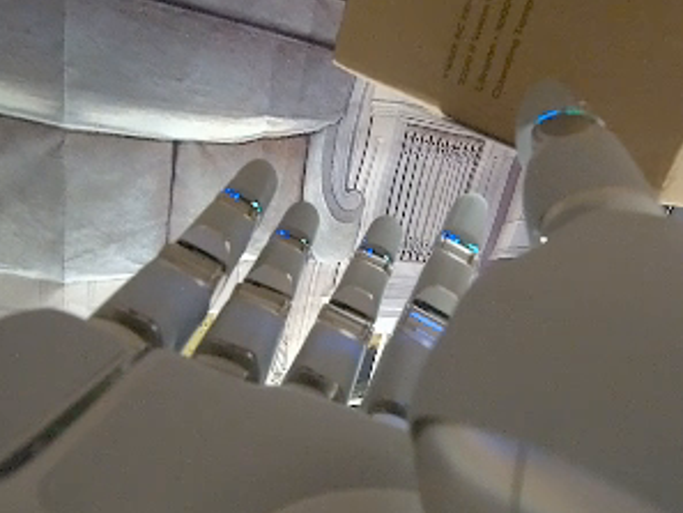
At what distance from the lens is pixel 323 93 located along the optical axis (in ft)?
2.075

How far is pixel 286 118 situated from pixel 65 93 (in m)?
0.225

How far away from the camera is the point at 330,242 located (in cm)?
73.5

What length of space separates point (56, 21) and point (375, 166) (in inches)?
15.04

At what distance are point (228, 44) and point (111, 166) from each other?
0.168 meters

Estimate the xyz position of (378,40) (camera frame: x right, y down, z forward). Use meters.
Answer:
(0.017, -0.085, 0.221)

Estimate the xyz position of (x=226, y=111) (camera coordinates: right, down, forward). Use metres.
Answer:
(-0.124, -0.147, 0.584)

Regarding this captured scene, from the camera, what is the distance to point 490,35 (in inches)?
7.24

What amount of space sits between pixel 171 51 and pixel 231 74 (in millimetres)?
62

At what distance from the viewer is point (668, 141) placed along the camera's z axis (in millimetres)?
144

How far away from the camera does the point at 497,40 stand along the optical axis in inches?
7.17

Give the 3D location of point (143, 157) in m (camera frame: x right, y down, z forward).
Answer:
(-0.204, -0.095, 0.562)

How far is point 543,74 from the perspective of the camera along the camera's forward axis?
170 mm

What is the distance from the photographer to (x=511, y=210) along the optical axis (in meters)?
0.838

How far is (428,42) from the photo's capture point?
0.203m

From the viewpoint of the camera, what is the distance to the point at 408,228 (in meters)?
0.771
